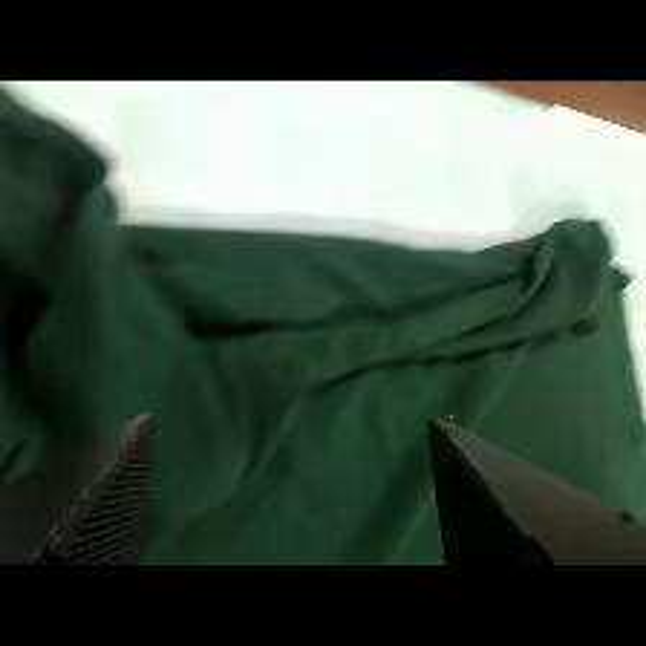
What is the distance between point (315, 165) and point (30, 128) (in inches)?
6.42

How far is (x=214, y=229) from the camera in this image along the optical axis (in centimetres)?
34.5

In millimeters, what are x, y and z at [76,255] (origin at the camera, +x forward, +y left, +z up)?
(288, 93, 33)

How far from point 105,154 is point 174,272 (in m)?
0.06

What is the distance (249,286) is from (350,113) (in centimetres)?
14.9

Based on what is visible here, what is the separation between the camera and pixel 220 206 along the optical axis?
14.08 inches

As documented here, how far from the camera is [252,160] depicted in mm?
373

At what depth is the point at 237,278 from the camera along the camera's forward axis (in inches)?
13.30

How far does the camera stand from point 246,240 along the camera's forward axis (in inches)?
13.83

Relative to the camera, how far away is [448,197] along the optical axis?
470mm

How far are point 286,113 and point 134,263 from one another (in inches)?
5.54

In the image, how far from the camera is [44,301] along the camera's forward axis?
0.28 metres

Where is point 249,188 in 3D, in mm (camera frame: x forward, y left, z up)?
(370, 27, 78)

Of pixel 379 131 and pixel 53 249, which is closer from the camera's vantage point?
pixel 53 249

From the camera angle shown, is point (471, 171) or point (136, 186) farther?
point (471, 171)

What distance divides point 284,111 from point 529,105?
0.25 metres

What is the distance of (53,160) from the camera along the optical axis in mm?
297

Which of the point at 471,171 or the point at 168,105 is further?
the point at 471,171

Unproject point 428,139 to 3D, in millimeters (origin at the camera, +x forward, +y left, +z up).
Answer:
(464, -85, 130)

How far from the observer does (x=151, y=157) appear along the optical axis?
1.099 ft
